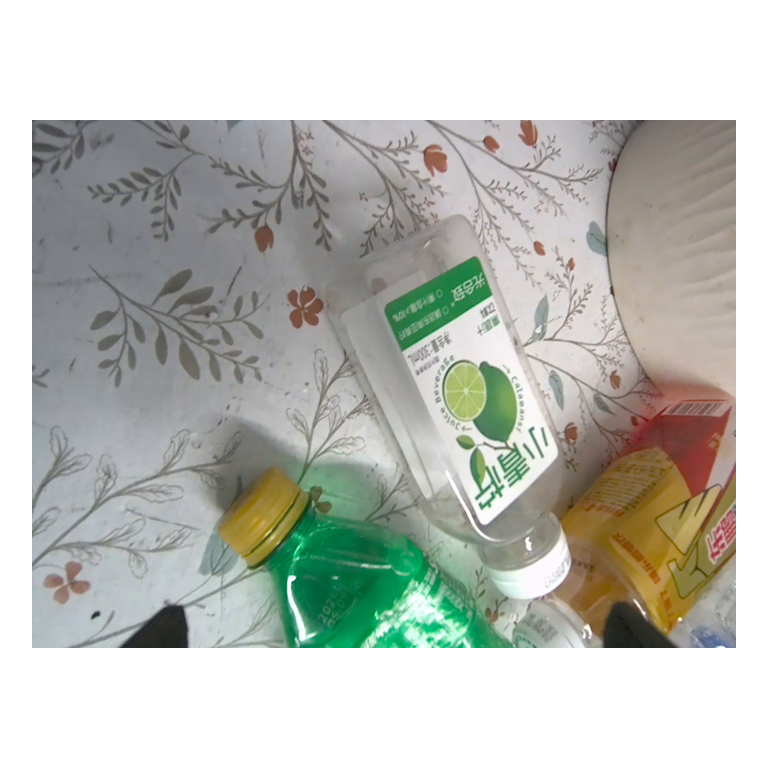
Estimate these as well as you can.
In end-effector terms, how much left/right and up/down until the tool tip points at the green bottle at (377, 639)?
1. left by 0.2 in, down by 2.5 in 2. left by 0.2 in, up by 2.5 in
1. left by 0.2 in, down by 2.5 in
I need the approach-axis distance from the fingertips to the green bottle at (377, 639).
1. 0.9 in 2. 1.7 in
2. 1.7 in
